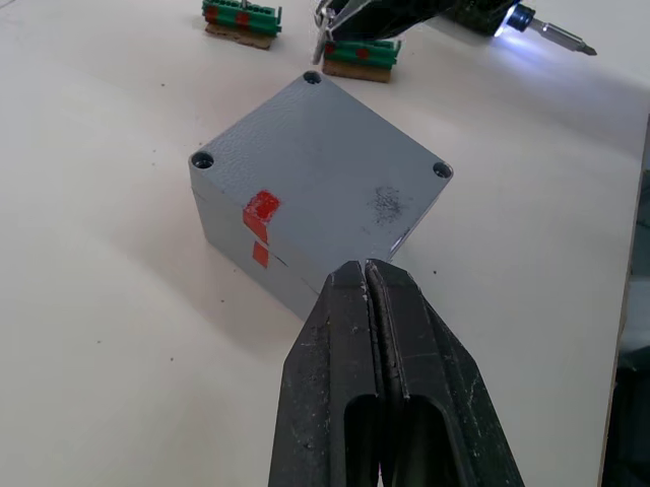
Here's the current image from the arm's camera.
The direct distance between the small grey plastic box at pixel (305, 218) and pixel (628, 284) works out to 19.8 centimeters.
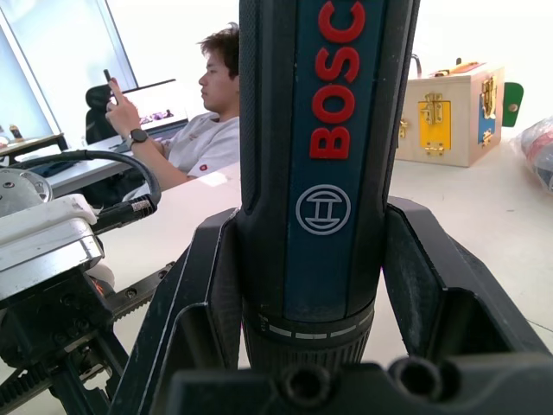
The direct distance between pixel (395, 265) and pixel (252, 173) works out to 4.0 centimeters.
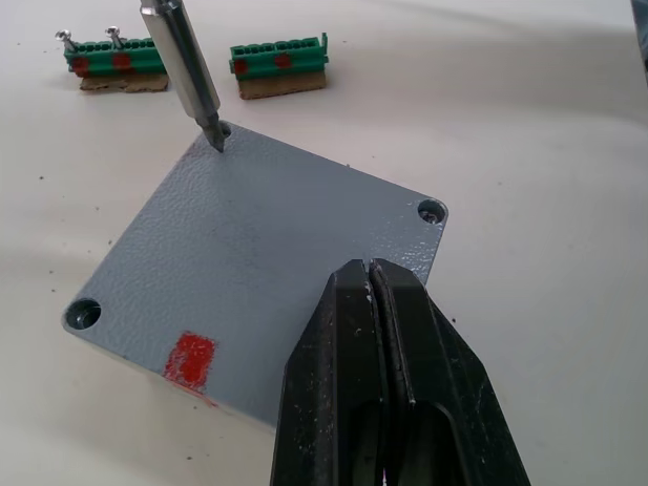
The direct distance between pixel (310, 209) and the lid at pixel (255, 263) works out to 2.2 centimeters.
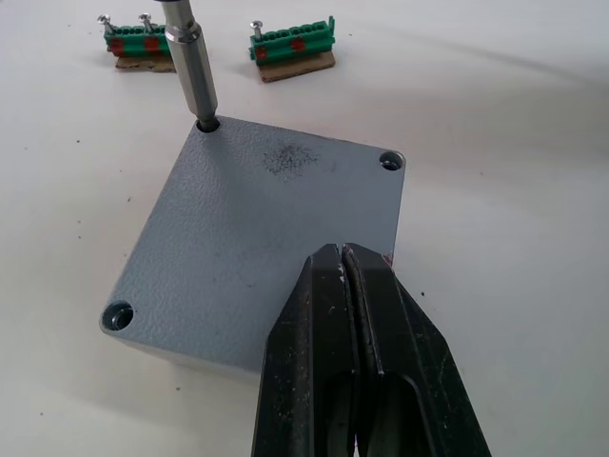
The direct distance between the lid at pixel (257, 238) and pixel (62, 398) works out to 10.3 centimeters.
